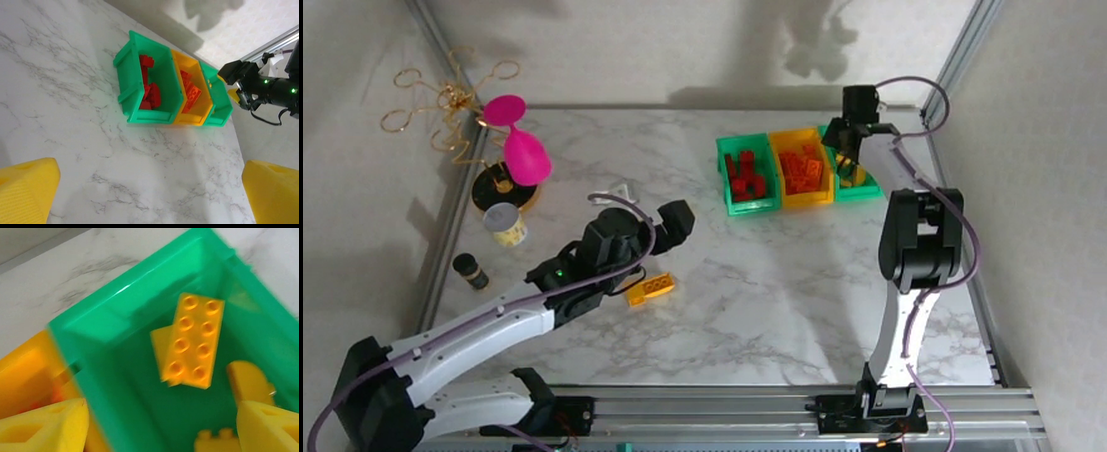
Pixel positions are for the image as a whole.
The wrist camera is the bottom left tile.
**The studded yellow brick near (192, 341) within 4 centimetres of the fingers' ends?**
nope

